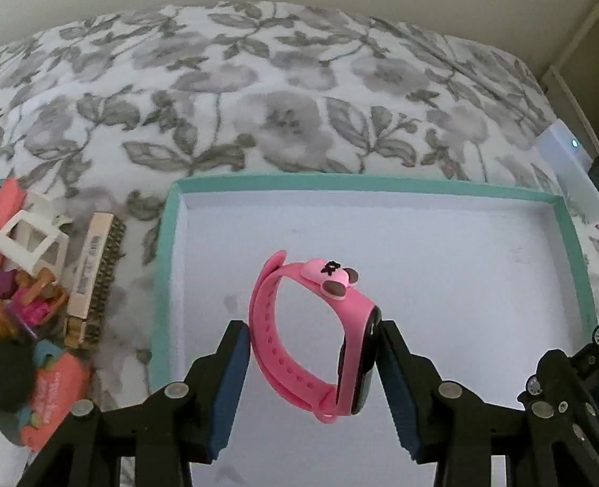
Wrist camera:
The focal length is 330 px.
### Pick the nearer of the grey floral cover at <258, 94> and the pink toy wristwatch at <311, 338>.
The pink toy wristwatch

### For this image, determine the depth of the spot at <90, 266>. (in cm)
Roughly 15.7 cm

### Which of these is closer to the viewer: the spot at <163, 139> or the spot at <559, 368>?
The spot at <559, 368>

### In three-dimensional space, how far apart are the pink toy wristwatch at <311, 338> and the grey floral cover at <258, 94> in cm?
Roughly 18.3 cm

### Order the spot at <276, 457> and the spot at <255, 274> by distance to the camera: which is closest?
The spot at <276, 457>

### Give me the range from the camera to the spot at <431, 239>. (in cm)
Roughly 20.5 cm

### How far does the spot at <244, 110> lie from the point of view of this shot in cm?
Roughly 22.7 cm

